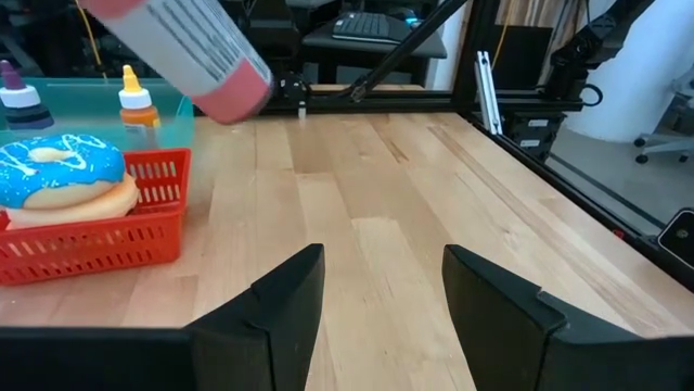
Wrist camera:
Hey, is the sauce bottle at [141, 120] more than 10 cm away from the gripper's fingertips if you measure in a straight line?
=> Yes
which way should the gripper go, right or left, to line up with the red basket at [63, 250]?
=> Left
In image coordinates, must the red basket at [63, 250] move up or down to reach the sauce bottle?
=> Up
